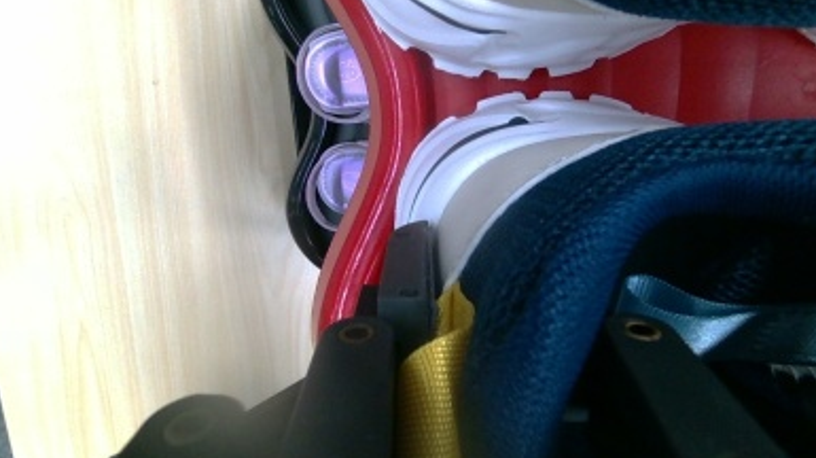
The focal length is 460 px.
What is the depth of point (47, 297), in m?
0.402
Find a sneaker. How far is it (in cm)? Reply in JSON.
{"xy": [507, 26], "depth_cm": 12.0}
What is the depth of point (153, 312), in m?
0.432
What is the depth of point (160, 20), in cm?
37.6
